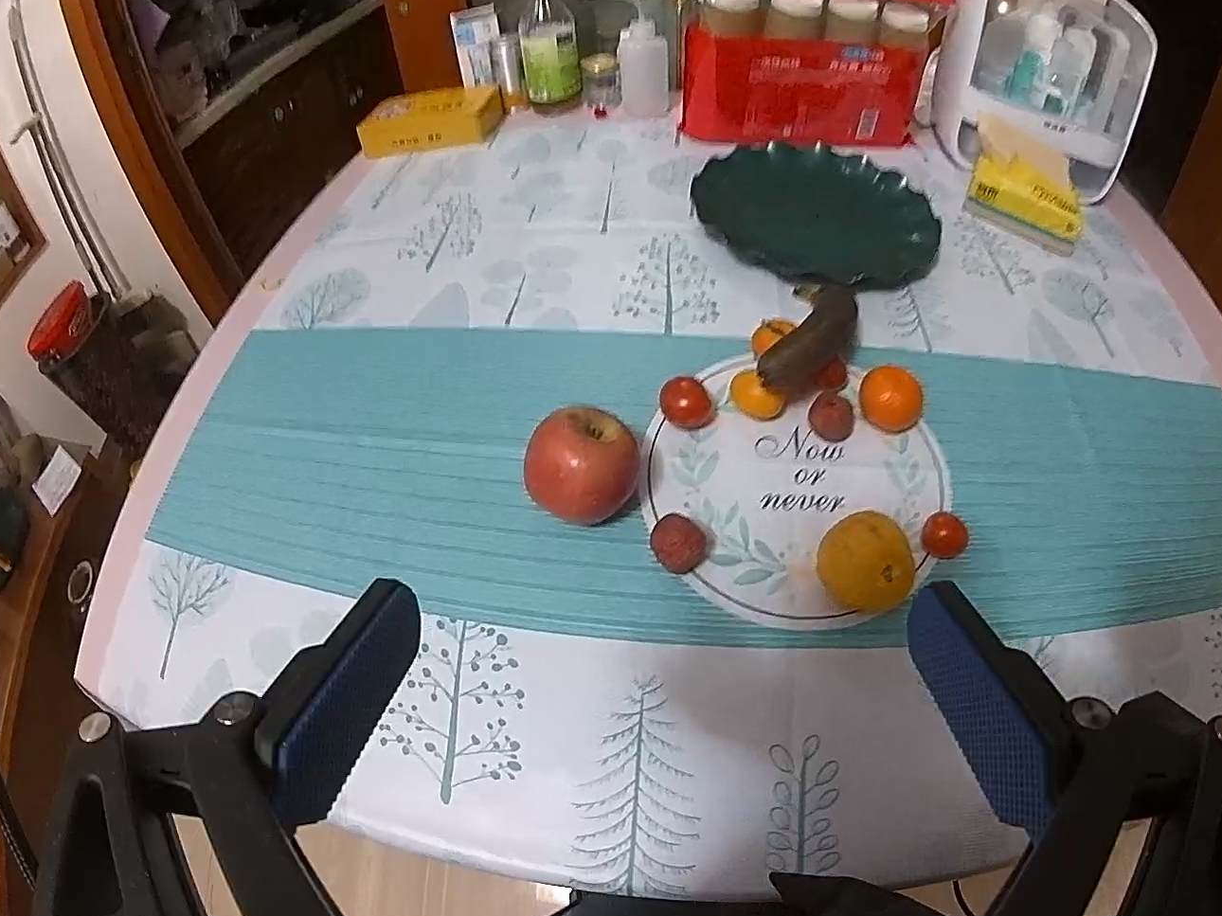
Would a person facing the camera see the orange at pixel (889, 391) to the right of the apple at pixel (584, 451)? No
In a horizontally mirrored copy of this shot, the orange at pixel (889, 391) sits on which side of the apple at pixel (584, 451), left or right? Left
